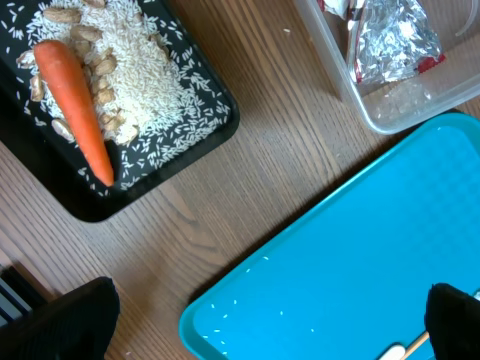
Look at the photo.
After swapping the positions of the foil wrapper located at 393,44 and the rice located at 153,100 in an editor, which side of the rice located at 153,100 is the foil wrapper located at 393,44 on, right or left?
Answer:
left
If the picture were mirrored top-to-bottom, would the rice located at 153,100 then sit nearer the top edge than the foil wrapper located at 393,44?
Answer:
yes
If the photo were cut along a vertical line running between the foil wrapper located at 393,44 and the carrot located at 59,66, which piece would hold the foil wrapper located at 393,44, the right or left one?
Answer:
right
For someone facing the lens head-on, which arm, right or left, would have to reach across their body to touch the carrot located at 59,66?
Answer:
left
